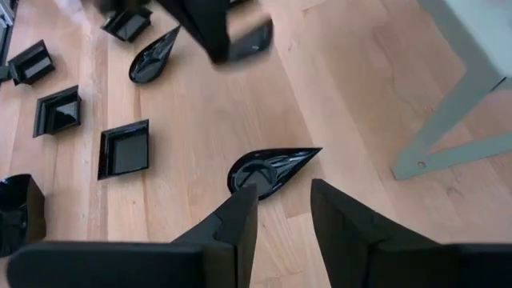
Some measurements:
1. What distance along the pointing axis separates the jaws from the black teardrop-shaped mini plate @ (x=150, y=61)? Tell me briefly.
Estimated 258 millimetres.
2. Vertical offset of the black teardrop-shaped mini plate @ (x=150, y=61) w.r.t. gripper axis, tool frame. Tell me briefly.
Moving 40 millimetres up aligns it.
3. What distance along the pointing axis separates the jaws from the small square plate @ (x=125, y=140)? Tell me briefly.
Estimated 191 millimetres.
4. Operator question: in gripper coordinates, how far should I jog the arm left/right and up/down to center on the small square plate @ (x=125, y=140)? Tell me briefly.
Shift 167 millimetres left and 46 millimetres down.
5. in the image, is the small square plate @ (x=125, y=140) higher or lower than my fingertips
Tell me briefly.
The small square plate @ (x=125, y=140) is higher in the image.
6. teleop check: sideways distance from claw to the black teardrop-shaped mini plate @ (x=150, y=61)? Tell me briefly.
About 151 millimetres left, I think.
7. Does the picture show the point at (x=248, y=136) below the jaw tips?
No.
